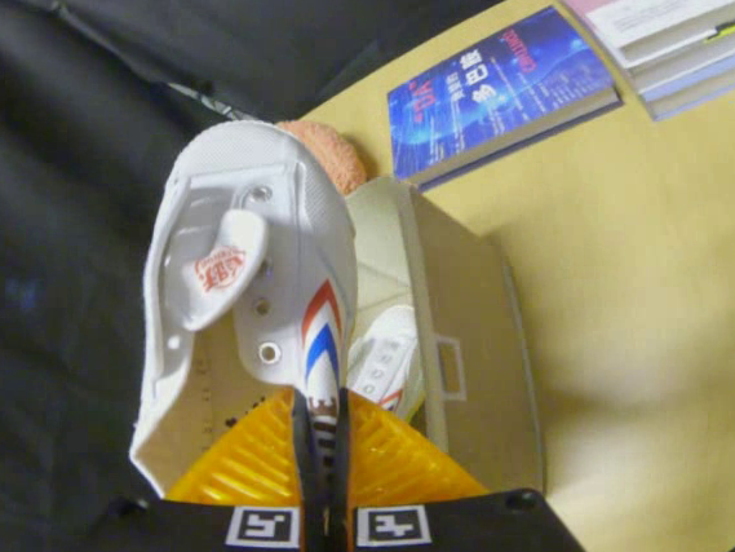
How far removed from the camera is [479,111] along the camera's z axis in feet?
1.319

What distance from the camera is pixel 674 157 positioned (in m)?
0.279

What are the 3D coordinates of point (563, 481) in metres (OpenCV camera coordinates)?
(0.158, 0.189, 0.272)

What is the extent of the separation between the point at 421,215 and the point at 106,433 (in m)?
0.626

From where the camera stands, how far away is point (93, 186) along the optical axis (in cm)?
60.1

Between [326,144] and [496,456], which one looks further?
[326,144]

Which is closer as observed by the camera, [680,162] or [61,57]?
[680,162]

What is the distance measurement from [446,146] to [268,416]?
0.376m

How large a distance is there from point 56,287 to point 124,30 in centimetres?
57.1

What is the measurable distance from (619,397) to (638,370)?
0.027 metres

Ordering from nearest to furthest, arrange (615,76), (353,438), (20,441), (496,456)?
1. (353,438)
2. (496,456)
3. (615,76)
4. (20,441)

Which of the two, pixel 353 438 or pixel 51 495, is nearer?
pixel 353 438

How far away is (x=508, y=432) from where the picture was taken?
0.802ft

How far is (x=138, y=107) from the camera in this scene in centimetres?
66.5

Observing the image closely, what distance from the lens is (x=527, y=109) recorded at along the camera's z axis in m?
0.362

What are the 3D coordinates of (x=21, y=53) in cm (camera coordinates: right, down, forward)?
(-63.0, -45.0, 47.2)

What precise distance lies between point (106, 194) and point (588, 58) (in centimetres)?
74.1

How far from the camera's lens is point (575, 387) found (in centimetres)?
29.6

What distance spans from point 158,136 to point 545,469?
2.745ft

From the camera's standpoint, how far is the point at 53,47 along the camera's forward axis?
0.517m

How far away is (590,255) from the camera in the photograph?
1.051ft

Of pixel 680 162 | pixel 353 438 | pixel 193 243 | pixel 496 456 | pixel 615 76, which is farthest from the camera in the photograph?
pixel 615 76

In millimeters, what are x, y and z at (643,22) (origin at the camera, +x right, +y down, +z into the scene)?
(234, -220, 226)
